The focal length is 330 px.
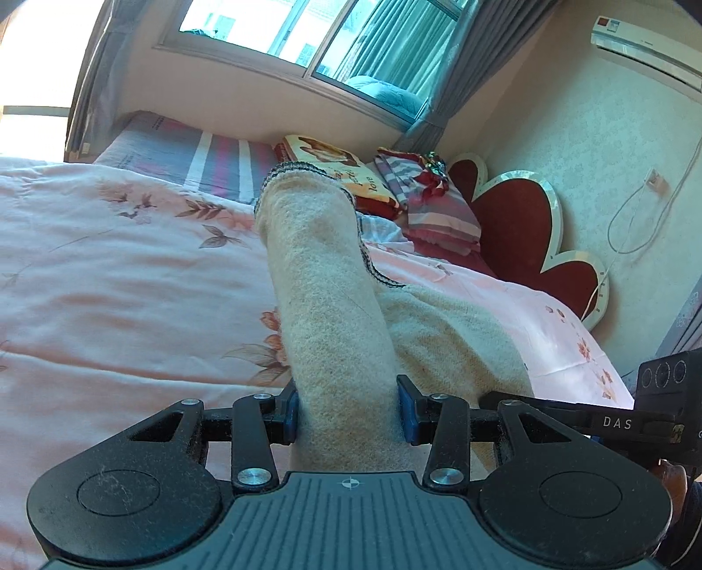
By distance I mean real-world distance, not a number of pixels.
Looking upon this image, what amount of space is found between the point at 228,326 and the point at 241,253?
0.130 m

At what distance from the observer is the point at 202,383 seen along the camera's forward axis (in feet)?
0.819

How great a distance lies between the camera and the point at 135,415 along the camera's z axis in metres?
0.203

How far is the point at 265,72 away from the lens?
1445mm

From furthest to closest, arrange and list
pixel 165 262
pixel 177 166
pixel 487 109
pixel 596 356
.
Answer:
1. pixel 487 109
2. pixel 177 166
3. pixel 596 356
4. pixel 165 262

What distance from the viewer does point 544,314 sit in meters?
0.843

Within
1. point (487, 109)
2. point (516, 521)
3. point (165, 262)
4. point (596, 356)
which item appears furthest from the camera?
point (487, 109)

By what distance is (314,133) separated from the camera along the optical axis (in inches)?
70.46

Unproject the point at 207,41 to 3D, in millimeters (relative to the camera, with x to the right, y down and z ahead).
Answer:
(-769, -1410, 1216)

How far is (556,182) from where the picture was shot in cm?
155.4

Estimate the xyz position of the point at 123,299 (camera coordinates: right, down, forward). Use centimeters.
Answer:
(-22.0, -0.5, 26.3)

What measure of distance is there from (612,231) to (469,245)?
81.2 centimetres

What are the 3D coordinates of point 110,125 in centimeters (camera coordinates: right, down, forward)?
(-126.7, -94.2, 119.0)

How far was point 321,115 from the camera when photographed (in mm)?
1736

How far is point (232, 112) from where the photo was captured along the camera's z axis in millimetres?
1527

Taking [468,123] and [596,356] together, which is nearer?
[596,356]

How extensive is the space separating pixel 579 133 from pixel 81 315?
220.9 centimetres

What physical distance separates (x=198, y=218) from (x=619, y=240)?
177.3cm

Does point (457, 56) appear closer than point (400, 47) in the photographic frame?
Yes

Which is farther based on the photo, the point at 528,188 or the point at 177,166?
the point at 528,188

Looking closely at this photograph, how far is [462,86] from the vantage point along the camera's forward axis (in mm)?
1706

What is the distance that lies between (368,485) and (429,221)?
1594mm

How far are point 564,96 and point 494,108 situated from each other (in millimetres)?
572
